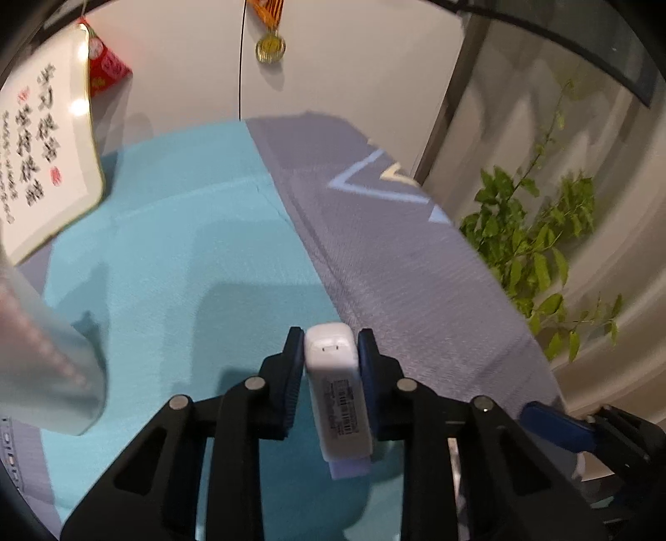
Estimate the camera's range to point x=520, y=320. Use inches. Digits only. 7
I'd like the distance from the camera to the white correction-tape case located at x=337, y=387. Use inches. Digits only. 4
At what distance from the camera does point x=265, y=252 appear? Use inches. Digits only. 7
